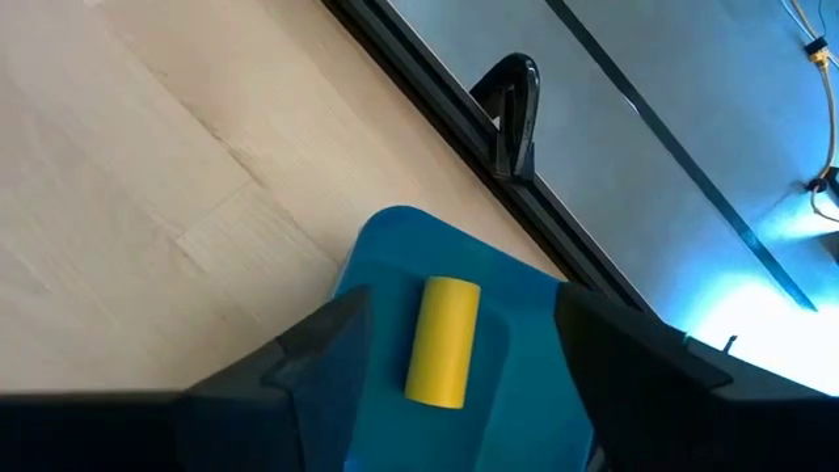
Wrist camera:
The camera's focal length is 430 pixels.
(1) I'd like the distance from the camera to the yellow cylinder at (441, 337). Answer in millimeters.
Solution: 215 mm
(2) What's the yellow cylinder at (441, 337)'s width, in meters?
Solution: 0.03 m
